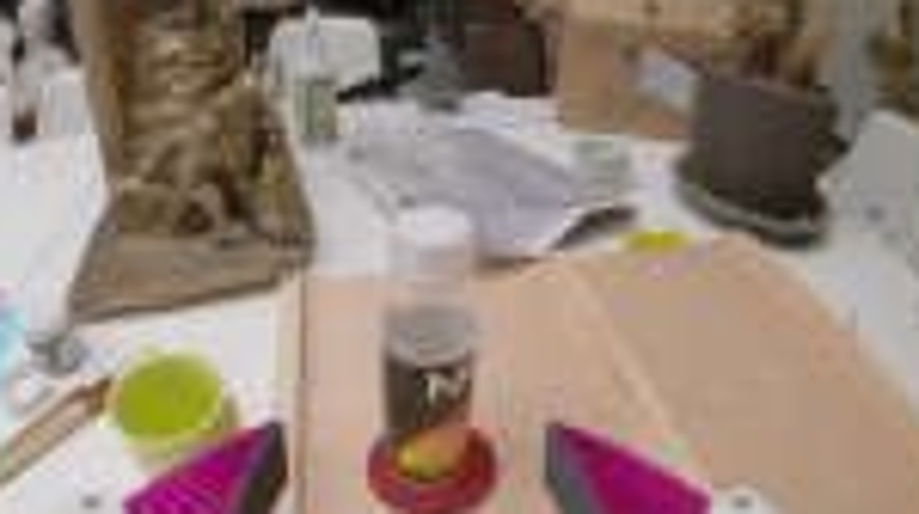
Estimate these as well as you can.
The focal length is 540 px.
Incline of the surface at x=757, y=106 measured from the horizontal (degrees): 86 deg
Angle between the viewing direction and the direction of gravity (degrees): 57 deg
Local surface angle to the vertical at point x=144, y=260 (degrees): 88 deg
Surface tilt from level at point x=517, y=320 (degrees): 1 deg
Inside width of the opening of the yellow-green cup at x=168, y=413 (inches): 2.9 inches
